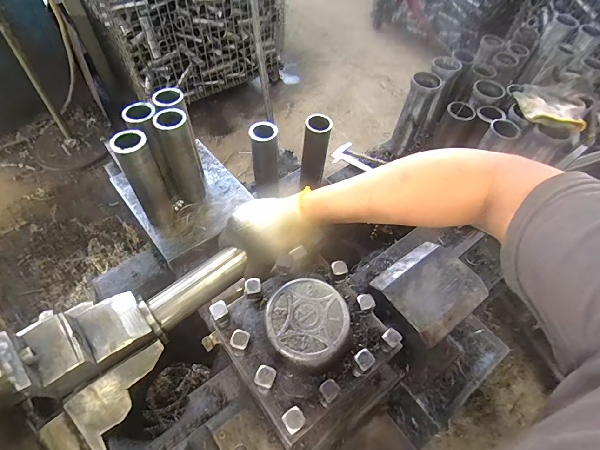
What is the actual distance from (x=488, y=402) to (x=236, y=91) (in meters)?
1.999

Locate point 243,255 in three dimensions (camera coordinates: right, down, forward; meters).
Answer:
(-0.071, 0.038, 0.435)

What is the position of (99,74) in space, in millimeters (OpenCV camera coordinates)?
(-1084, -813, 1892)

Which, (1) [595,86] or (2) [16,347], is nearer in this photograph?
(2) [16,347]

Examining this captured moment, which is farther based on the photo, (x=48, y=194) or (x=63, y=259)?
(x=48, y=194)

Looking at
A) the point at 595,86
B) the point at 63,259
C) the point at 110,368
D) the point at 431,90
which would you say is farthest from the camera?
the point at 595,86

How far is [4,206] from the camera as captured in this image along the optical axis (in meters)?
1.684

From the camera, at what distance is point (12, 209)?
167.0 cm

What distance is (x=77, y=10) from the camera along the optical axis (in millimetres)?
1652

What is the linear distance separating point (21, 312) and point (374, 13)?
2686mm

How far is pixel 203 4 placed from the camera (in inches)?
67.26

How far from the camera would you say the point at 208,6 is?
1725 millimetres

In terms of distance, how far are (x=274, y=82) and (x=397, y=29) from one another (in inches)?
38.48

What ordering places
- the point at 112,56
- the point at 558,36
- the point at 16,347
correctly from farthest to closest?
the point at 112,56 > the point at 558,36 > the point at 16,347

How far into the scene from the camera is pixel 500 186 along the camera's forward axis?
32.9cm

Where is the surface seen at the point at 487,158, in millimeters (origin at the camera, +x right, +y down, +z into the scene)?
(188, -67, 353)

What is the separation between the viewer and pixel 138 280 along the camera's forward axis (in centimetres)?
57.7

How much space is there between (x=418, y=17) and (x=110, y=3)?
1815mm

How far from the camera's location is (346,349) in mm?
356

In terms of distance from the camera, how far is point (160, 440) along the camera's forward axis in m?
0.491

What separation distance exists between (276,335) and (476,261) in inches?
22.52

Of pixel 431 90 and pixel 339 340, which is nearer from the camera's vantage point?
pixel 339 340

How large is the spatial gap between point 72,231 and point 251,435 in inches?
59.51
